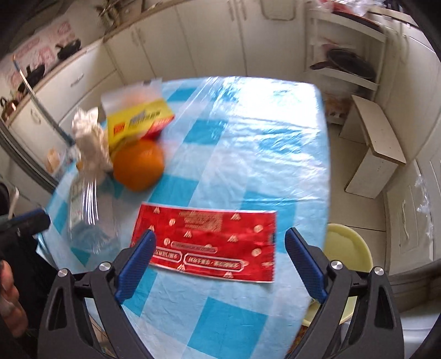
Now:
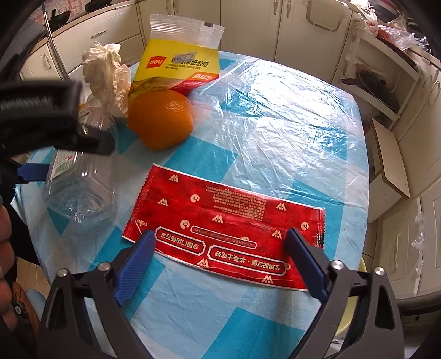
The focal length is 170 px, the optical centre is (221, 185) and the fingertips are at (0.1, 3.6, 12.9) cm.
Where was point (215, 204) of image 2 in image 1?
[185, 224]
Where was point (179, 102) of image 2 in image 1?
[148, 150]
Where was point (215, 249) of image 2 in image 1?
[188, 256]
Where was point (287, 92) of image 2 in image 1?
[240, 107]
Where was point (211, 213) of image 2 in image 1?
[183, 230]
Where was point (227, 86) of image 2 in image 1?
[189, 119]
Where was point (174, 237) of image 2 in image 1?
[160, 251]
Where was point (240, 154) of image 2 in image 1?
[201, 180]
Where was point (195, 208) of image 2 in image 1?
[172, 229]
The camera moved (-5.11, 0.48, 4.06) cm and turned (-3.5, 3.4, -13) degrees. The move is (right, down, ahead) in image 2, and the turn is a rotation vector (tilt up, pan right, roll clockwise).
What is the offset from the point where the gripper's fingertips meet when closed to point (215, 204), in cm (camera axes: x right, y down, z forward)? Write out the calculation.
In image 1: (185, 224)
Lens distortion: small
With the camera's turn undone = (185, 224) rotated by (3.5, -3.4, 13) degrees = (168, 204)
Shift in x = 168 − 215 = -47 px
Pixels from centre = 168 − 221 = -53 px
Depth = (focal length × move right − pixels from centre × move ahead) / shift = (170 × (-5.11) − (-53) × 4.06) / (-47) = (-868.7 − (-215.18)) / (-47) = -653.52 / (-47) = 13.9 cm
Right of the camera = (x − centre x) × depth / focal length = (215 − 221) × 13.9 / 170 = -0.5 cm
Down from the camera = (y − centre y) × depth / focal length = (204 − 185) × 13.9 / 170 = 1.6 cm
From the fingertips = (right, down, depth) − fingertips = (-0.5, 1.6, 13.9) − (0.1, 3.6, 12.9) = (-0.6, -2.0, 1.0) cm
Would the fingertips close on that exact spot? maybe
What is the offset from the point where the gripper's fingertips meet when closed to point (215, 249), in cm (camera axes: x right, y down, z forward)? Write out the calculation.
In image 1: (188, 256)
Lens distortion: too large to triangulate
Depth by eye ≈ 11.4 cm
Right of the camera ≈ -0.4 cm
Down from the camera ≈ 4.5 cm
From the fingertips = (right, down, depth) − fingertips = (-0.4, 4.5, 11.4) − (0.1, 3.6, 12.9) = (-0.5, 0.9, -1.5) cm
Would the fingertips close on that exact spot? yes
